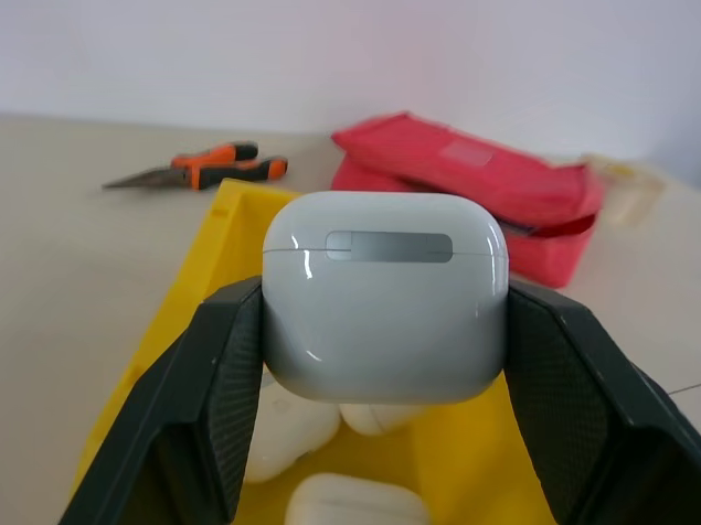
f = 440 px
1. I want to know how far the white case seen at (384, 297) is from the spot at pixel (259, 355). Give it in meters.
0.028
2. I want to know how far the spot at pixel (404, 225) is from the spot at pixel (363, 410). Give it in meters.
0.119
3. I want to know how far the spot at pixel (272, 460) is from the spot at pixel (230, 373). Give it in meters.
0.127
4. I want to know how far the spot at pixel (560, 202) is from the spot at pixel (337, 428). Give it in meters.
0.281
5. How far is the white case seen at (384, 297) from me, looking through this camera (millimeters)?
85
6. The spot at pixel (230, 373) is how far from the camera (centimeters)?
6.7
